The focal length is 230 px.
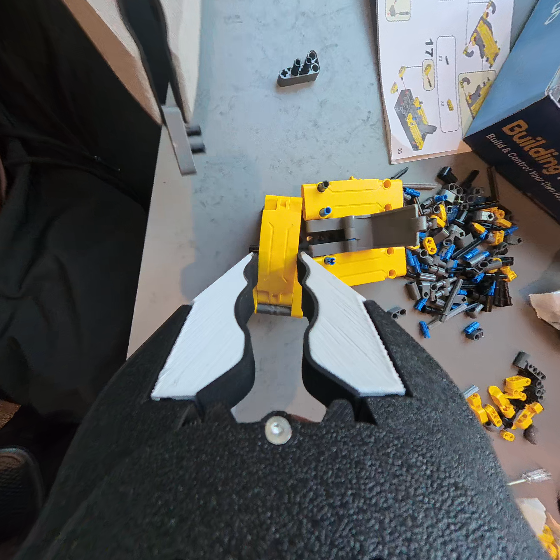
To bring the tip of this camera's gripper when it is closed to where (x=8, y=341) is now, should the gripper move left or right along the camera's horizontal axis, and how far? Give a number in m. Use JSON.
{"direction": "left", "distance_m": 0.202}

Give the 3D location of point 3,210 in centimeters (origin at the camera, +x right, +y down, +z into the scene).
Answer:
(-22.2, -5.6, 18.8)

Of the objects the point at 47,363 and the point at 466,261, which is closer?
the point at 47,363

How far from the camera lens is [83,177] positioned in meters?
0.221

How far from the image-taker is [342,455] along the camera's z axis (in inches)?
1.88

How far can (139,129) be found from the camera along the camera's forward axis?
23.4cm

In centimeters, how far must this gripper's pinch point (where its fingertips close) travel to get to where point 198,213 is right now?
7.2

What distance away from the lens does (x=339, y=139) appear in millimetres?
187

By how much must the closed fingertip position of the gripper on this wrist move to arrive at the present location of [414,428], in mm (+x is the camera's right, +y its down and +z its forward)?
(32, 49, -97)

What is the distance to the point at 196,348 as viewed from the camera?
0.247 ft

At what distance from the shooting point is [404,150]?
0.642ft

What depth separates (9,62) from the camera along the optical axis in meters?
0.190

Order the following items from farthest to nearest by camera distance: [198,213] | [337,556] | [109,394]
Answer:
1. [198,213]
2. [109,394]
3. [337,556]

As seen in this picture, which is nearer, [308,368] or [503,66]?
[308,368]

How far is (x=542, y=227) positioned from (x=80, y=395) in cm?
44.6

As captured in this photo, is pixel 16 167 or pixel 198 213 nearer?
pixel 198 213

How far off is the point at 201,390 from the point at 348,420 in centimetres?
3.8

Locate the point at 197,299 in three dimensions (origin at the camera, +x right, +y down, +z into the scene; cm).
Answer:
(-3.4, 0.8, 9.7)

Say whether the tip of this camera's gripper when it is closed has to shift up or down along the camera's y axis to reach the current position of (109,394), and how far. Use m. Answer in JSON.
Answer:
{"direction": "down", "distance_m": 0.044}

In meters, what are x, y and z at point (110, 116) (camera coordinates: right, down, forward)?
(-0.160, -0.155, 0.222)

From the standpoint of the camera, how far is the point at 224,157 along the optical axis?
0.564 ft

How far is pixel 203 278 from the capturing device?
0.583ft

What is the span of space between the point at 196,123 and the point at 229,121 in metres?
0.023

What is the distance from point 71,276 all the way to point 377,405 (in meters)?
0.237

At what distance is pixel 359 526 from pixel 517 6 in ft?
1.237

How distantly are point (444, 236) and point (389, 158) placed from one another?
0.082 meters

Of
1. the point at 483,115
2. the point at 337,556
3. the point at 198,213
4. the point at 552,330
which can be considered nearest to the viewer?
the point at 337,556
